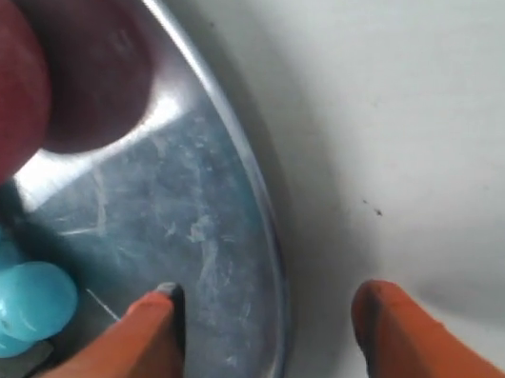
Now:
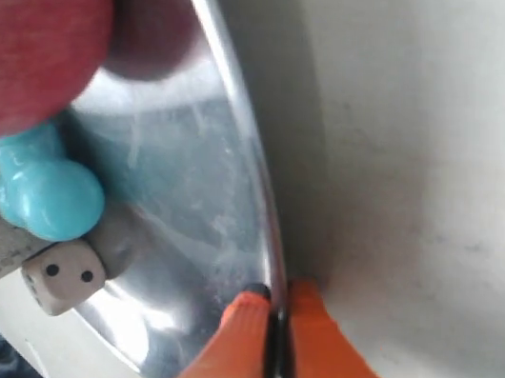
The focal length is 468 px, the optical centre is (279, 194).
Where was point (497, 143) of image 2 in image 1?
out of view
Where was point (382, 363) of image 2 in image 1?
out of view
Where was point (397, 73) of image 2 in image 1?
out of view
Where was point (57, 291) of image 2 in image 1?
out of view
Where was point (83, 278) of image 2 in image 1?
out of view
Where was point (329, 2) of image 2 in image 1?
out of view
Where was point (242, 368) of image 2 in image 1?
on the gripper
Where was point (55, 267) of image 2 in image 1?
out of view
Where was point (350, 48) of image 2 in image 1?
out of view
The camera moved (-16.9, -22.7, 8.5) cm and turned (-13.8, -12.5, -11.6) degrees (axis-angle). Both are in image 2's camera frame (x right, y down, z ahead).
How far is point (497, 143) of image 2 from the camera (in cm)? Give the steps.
Match in image 1: out of view, so can't triangulate
Depth by eye ≈ 8.7 cm
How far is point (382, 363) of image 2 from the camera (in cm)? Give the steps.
Match in image 1: out of view, so can't triangulate
Depth by eye ≈ 13.4 cm
